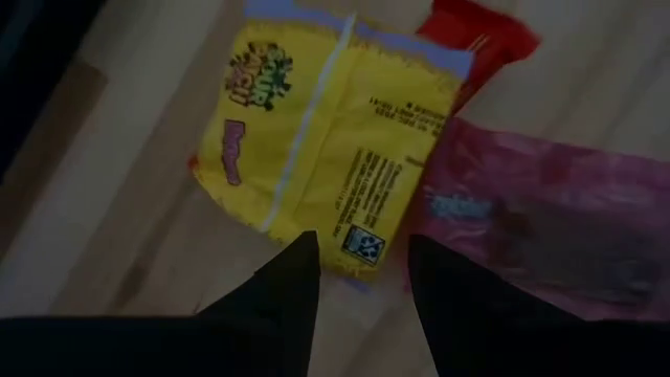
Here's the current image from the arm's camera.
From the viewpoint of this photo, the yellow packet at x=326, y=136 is 11 centimetres away.
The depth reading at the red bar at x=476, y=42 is 11 centimetres.
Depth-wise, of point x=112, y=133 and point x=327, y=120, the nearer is point x=327, y=120.
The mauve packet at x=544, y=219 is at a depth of 12 centimetres.
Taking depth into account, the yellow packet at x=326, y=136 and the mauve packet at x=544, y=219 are 9 centimetres apart.
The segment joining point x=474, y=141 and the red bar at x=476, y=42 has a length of 3 centimetres.
